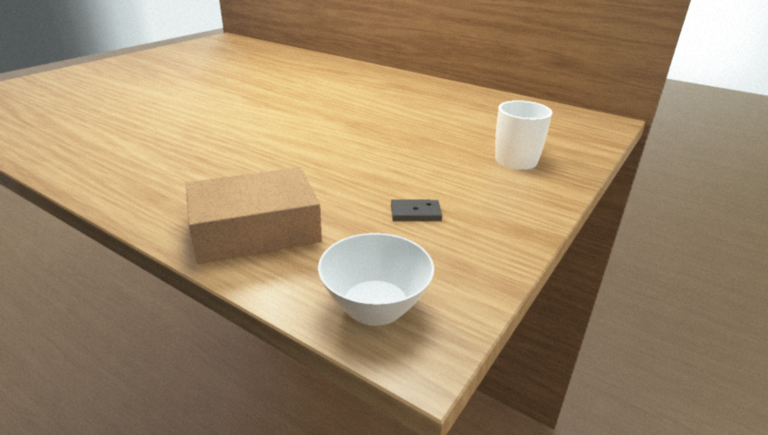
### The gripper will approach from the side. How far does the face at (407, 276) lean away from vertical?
about 31°

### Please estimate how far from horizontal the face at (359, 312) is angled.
about 63°

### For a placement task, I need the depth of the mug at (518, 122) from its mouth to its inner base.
about 7 cm

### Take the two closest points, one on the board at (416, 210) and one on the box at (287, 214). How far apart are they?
about 9 cm

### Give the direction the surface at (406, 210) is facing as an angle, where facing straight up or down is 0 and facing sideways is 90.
about 1°

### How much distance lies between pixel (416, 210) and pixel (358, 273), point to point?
about 15 cm

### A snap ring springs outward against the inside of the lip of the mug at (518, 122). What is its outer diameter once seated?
about 7 cm

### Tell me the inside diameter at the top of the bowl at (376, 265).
about 10 cm

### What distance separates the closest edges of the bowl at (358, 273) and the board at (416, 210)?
about 11 cm

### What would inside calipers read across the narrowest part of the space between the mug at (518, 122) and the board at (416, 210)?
about 16 cm

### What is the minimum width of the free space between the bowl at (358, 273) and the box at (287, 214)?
about 7 cm

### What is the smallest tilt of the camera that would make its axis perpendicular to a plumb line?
about 32°

